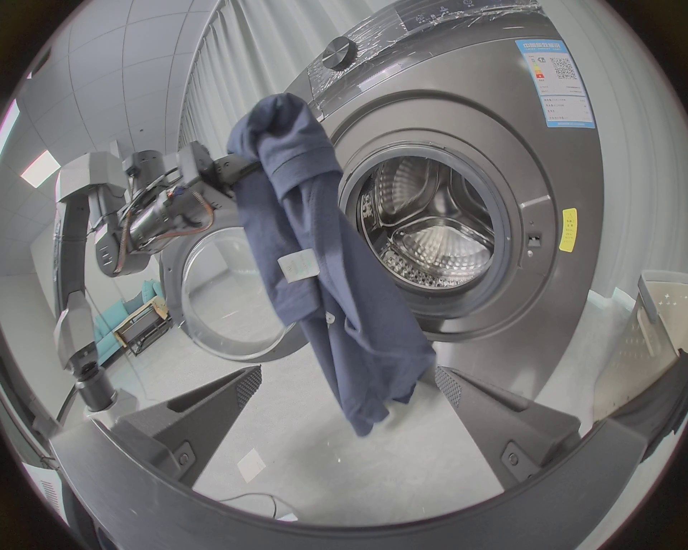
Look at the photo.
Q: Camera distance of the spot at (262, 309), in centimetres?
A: 43.6
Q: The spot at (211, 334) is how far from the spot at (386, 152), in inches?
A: 22.0
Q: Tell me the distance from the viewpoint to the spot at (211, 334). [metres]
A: 0.409
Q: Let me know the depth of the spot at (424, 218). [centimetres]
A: 55.6
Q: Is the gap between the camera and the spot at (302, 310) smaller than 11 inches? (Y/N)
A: Y
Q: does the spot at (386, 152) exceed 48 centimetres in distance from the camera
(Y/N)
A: N
